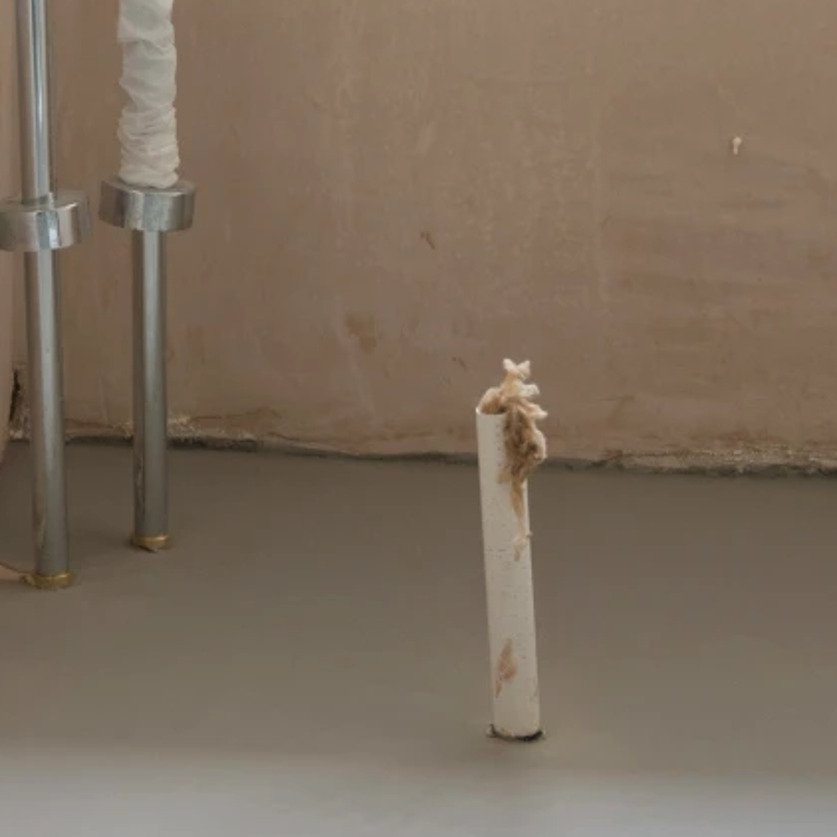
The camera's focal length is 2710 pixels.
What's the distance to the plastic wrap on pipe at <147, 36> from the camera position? 2.62 m
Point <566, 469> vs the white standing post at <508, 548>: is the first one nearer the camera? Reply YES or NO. NO
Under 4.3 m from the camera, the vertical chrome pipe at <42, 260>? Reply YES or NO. YES
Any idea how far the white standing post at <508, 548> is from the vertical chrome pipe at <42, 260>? 0.54 m
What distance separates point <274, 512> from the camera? 2.80 m
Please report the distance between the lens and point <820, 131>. 2.94 m
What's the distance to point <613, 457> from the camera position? 2.99 m
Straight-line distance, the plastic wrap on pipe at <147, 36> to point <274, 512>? 0.53 m
